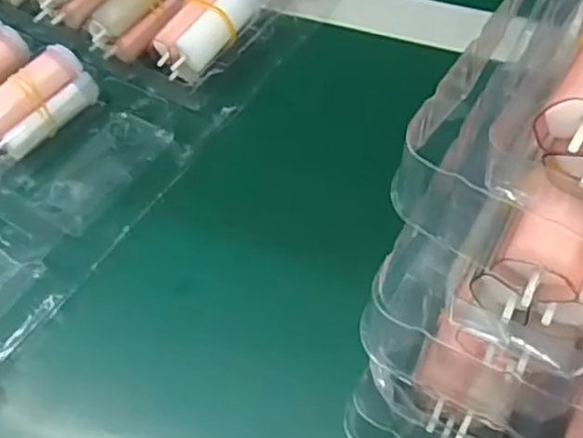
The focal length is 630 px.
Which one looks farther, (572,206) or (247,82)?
(247,82)

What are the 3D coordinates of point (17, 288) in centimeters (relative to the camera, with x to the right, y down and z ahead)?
(-12.7, 3.2, 29.1)

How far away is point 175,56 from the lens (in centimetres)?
34.7

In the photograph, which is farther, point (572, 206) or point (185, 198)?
point (185, 198)

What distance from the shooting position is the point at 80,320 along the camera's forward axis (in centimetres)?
28.7

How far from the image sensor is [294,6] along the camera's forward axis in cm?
38.3

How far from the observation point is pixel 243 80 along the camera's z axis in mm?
363

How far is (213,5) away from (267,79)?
0.050 metres

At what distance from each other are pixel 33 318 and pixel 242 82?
0.170m

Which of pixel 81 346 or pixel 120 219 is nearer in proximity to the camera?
pixel 81 346

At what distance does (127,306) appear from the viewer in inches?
11.41

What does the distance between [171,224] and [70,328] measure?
0.068 meters

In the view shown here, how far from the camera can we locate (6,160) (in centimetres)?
33.1

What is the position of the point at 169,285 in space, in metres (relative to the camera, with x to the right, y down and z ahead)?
(-0.057, 0.031, 0.295)

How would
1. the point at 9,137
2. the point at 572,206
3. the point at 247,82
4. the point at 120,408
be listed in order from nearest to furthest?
the point at 572,206 → the point at 120,408 → the point at 9,137 → the point at 247,82

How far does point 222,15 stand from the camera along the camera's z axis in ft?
1.156

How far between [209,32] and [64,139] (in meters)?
0.099

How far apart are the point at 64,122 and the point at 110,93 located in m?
0.029

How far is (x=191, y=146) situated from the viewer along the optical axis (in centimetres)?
33.8

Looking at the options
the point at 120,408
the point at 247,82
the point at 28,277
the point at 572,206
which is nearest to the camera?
the point at 572,206

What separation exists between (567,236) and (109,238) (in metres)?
0.210

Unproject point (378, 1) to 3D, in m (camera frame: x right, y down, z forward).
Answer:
(0.055, -0.138, 0.404)

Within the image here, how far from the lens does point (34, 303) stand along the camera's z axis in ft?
0.944
